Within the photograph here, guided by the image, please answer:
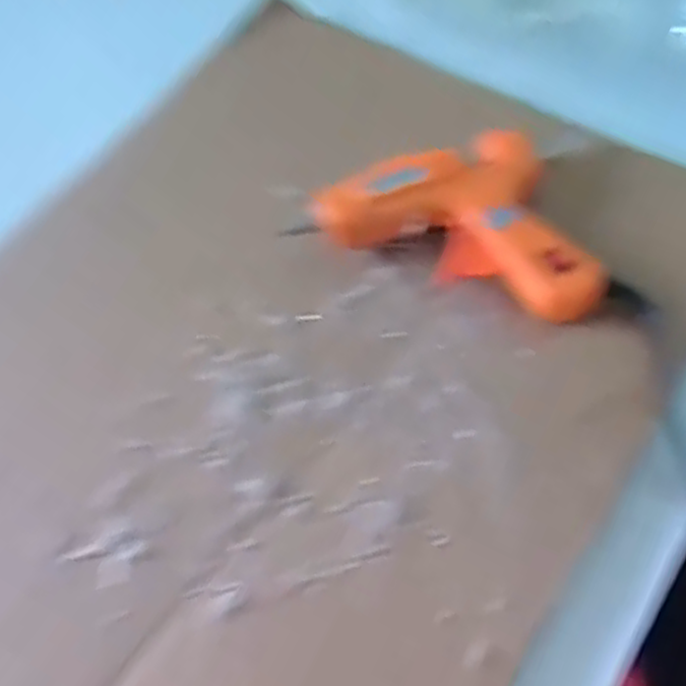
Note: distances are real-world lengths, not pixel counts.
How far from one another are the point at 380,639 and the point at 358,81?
1.102 feet

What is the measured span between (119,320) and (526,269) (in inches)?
8.19

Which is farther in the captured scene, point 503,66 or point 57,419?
point 503,66

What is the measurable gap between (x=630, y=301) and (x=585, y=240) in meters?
0.039

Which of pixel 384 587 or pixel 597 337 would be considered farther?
pixel 597 337

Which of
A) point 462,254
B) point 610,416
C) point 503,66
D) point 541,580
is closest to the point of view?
point 541,580

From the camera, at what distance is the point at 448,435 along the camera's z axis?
1.177 ft

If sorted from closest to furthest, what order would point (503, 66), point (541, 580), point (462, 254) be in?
1. point (541, 580)
2. point (462, 254)
3. point (503, 66)

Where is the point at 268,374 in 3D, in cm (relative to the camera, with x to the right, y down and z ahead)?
(-3.4, 1.5, 38.9)

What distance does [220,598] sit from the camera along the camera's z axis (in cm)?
33.9

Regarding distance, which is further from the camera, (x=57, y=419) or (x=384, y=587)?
(x=57, y=419)

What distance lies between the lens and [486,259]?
0.381 metres

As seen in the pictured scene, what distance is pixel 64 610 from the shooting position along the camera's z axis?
1.144 ft

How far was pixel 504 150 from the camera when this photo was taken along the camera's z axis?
16.18 inches

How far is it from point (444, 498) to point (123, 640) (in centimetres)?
13.9

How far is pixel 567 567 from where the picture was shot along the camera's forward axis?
31.7 centimetres

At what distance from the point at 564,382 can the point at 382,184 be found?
132 mm

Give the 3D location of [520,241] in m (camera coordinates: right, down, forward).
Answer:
(0.085, -0.048, 0.376)

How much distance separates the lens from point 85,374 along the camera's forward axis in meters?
0.415

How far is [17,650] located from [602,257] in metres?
0.304

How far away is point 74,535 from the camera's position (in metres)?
0.366

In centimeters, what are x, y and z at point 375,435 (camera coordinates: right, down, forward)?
(1.6, 4.1, 36.3)

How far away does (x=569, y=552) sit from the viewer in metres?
0.320
